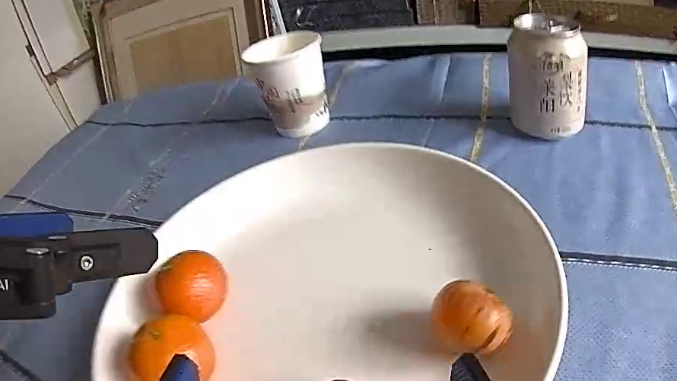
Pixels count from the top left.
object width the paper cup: 2.3 in.
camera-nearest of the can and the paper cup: The can.
